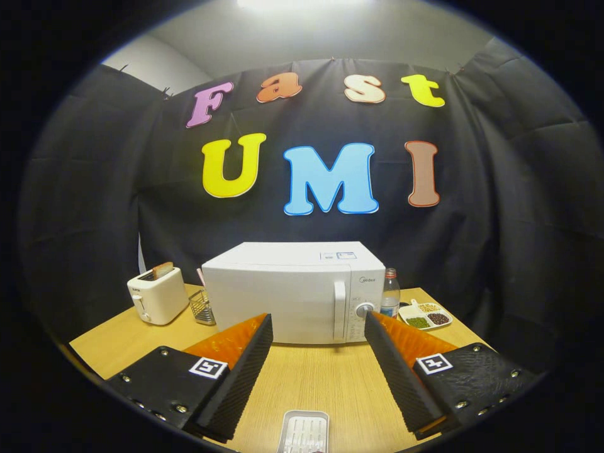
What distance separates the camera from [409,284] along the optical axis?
2.292 feet

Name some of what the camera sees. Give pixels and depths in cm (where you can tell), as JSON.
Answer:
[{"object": "divided dish", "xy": [425, 314], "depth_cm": 47.0}, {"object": "white toaster", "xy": [157, 294], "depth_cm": 46.8}, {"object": "small tray", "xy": [304, 431]}, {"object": "white microwave", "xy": [294, 292], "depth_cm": 38.6}, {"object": "wire basket", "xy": [201, 306]}, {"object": "clear bottle", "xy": [391, 292]}]

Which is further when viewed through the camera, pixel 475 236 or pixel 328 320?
pixel 475 236

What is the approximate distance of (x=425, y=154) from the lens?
2.158ft

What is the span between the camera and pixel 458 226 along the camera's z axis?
0.64m

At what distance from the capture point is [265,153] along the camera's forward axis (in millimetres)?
786

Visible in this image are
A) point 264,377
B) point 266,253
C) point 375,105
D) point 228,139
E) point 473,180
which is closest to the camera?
point 264,377

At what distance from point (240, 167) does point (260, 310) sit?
0.65m

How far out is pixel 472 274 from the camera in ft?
1.96

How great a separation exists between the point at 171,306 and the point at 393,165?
96.0 cm

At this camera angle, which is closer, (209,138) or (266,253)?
(266,253)

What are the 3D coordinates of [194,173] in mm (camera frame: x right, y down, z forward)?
(-501, -283, 832)

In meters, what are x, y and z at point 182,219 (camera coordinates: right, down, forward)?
(-0.557, -0.044, 0.843)

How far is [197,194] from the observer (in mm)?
828

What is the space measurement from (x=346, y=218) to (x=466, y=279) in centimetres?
58.5

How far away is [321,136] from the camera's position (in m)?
0.74

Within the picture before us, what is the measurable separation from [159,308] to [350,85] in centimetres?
123.2

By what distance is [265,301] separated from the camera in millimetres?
396
